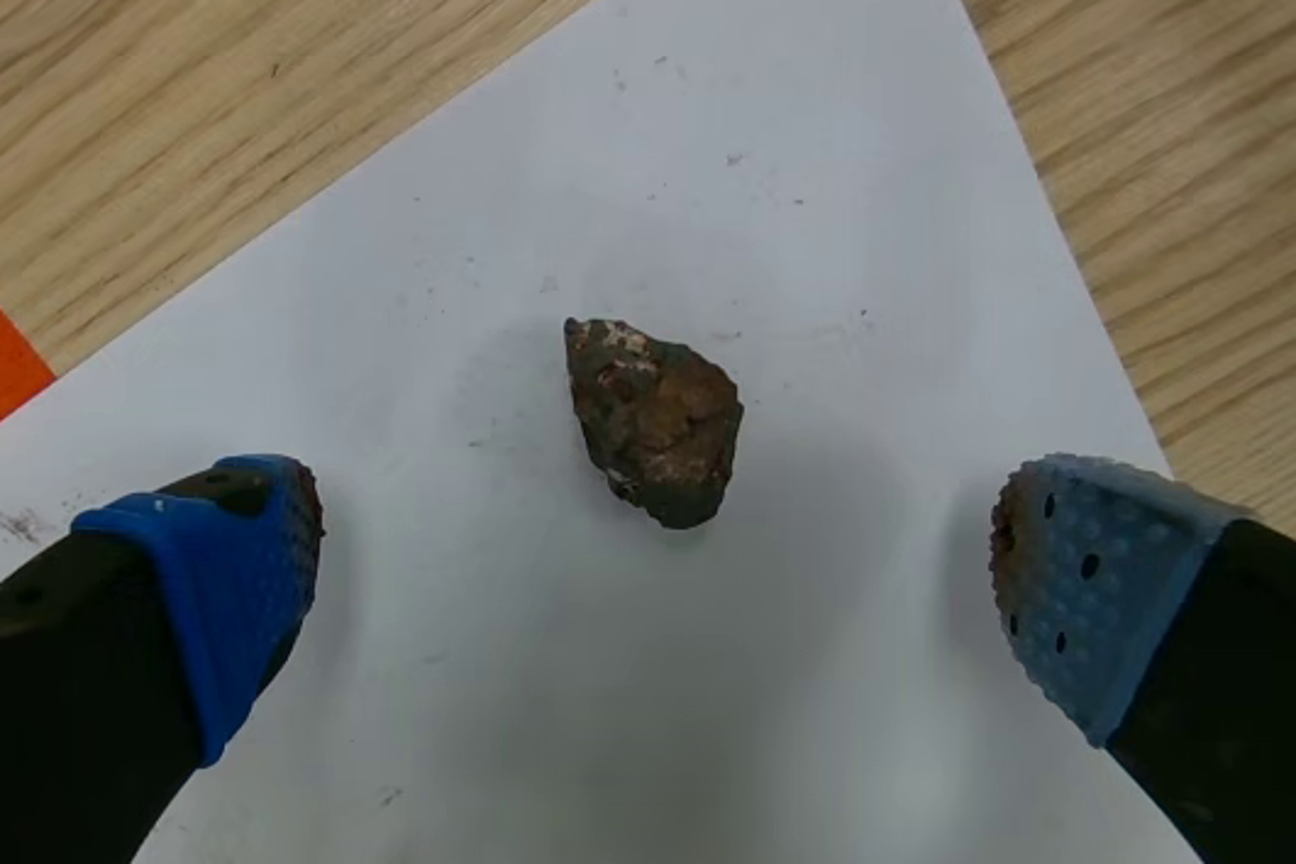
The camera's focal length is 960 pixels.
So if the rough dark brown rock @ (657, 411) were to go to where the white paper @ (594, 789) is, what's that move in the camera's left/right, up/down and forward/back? Left by 1 cm, then down by 5 cm, then forward by 4 cm
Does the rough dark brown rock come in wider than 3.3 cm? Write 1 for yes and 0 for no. 0
